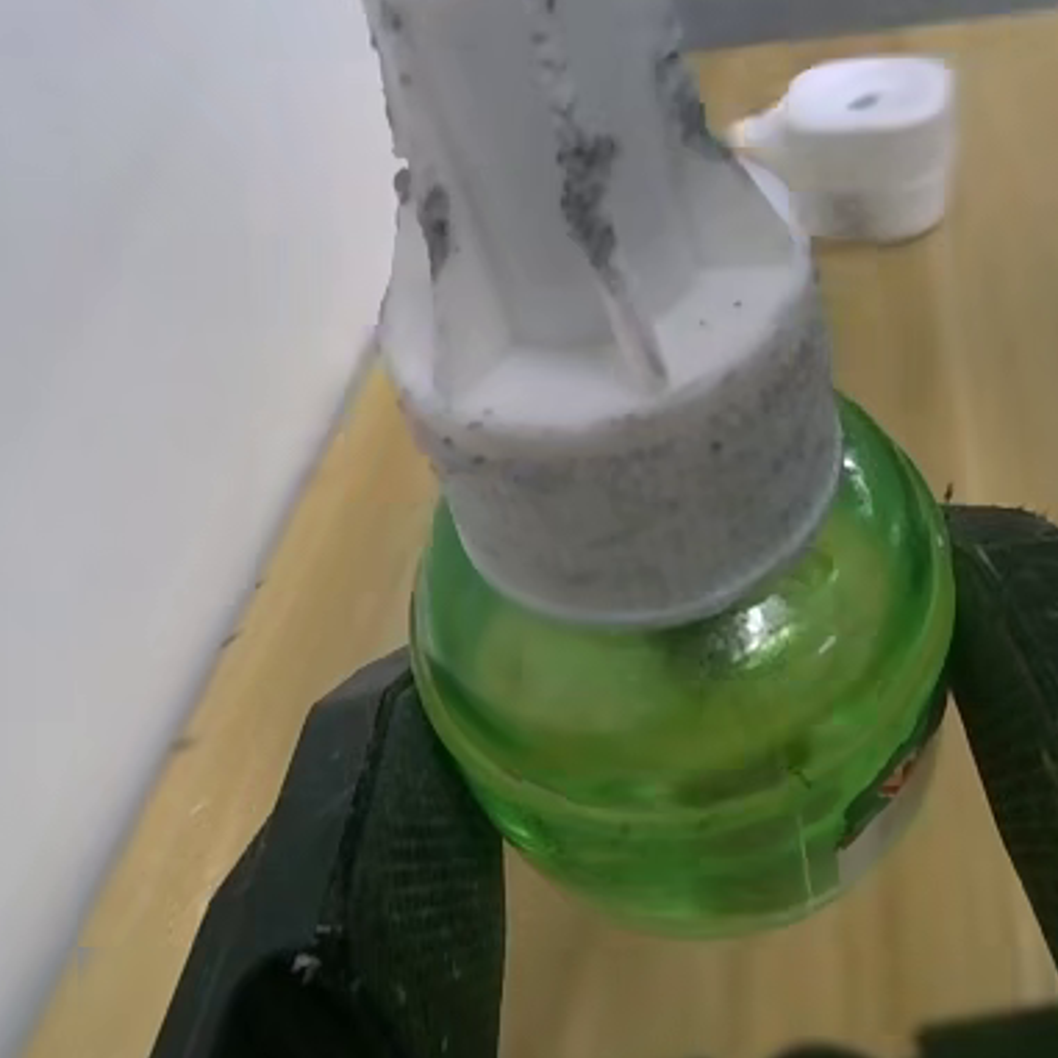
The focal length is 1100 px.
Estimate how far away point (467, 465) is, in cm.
6.4
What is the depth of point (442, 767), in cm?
8.3
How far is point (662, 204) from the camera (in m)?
0.062
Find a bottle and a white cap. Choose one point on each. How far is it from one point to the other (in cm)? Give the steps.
Bottle: at (687, 595), depth ≈ 6.7 cm
White cap: at (606, 340), depth ≈ 6.1 cm
Gap across the image ≈ 1.5 cm
Depth gap = 6.7 − 6.1 = 0.6 cm
Distance = √(gap across the image² + depth gap²) = √(1.5² + 0.6²) = 1.6 cm
